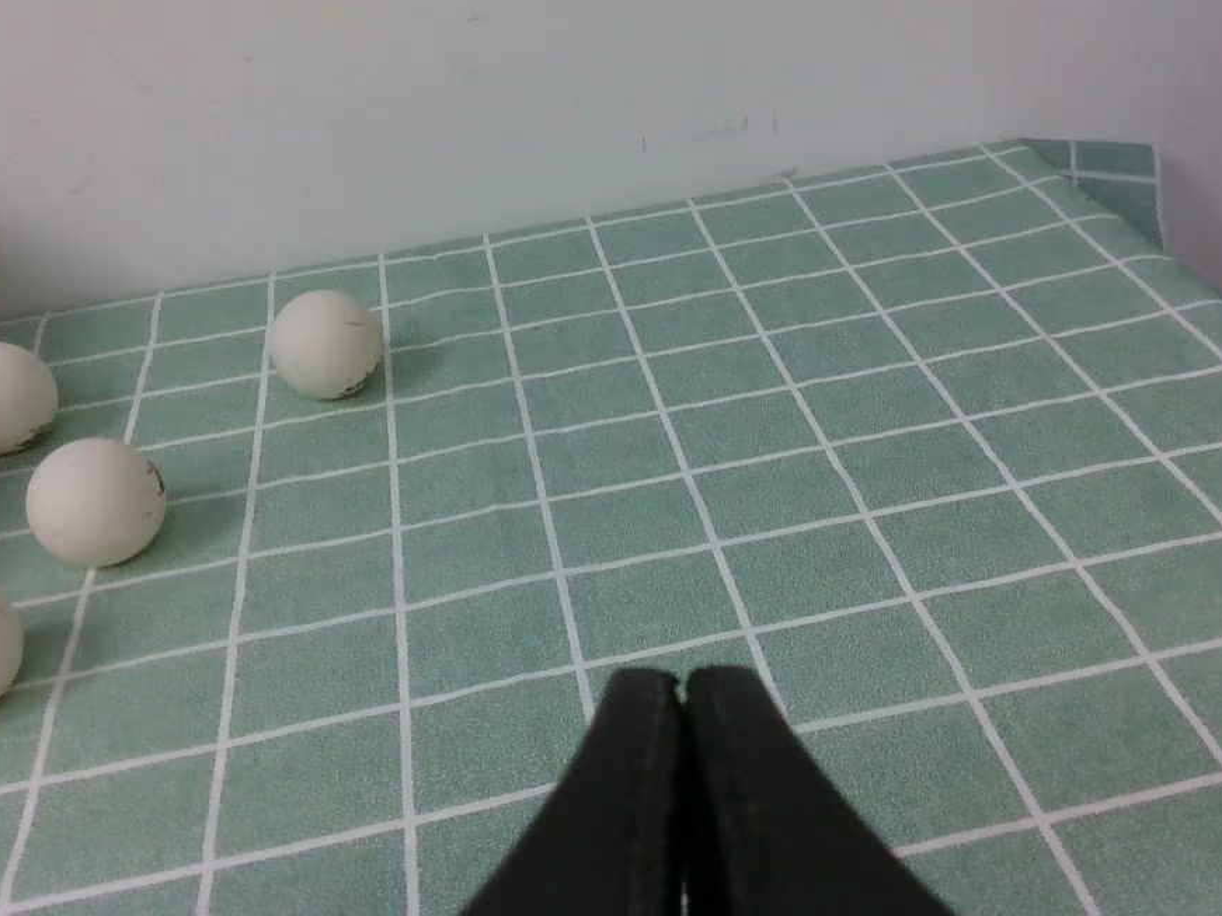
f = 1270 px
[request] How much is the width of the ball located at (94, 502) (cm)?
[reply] About 4.0 cm.
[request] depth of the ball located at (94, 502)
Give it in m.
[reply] About 0.390 m.
